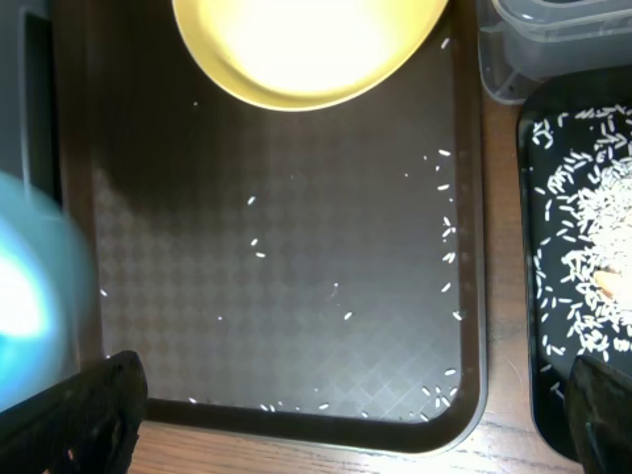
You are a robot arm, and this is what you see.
Prompt: Find out if the point at <324, 70> is farther than 60 cm from the camera
(Y/N)
Response: N

Prompt: Find out if the point at <611, 302> is farther than 50 cm from the camera
(Y/N)
Response: N

Prompt: Find out if the point at <432, 140> is farther than 10 cm from the camera
(Y/N)
Response: Y

Prompt: Find out if the point at <36, 449> is farther than 4.8 cm from the camera
(Y/N)
Response: Y

Prompt: Find out if the point at <630, 290> is farther than 40 cm from the camera
(Y/N)
Response: N

